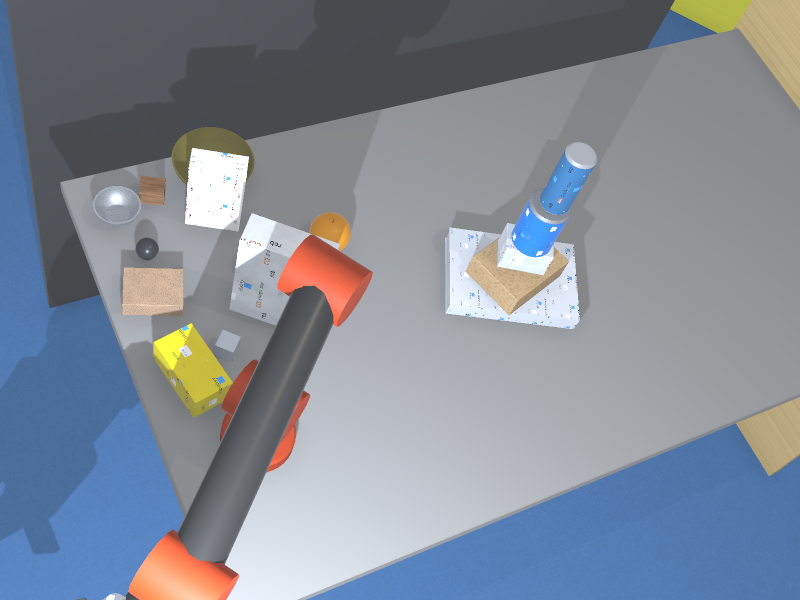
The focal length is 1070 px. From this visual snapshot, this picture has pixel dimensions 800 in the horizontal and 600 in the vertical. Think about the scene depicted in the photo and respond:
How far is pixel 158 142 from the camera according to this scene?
7.506 feet

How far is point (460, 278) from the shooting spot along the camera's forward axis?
1936mm

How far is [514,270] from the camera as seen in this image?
1905mm

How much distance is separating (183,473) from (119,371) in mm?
1003

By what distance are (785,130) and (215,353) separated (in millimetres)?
1377

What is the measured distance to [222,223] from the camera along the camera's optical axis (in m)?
1.907

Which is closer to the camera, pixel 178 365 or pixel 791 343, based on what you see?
pixel 178 365

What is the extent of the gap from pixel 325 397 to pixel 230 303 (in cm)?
23.0

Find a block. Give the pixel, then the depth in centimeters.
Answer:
[152,190], 188.5 centimeters

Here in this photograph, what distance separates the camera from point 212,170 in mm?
1778

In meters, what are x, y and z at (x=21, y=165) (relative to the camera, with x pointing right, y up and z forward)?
(-1.012, 0.360, 2.855)

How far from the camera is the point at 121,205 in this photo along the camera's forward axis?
1.900 m

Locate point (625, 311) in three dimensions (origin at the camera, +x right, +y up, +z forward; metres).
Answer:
(0.426, -0.022, 2.019)

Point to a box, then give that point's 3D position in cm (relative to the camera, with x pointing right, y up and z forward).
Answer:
[215, 189], at (-31.5, 18.9, 182.2)

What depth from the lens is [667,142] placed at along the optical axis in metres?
2.268

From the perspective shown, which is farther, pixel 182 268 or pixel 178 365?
pixel 182 268

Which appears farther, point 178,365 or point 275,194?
point 275,194

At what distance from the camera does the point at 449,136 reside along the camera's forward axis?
2.149 m

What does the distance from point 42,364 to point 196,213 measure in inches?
36.02
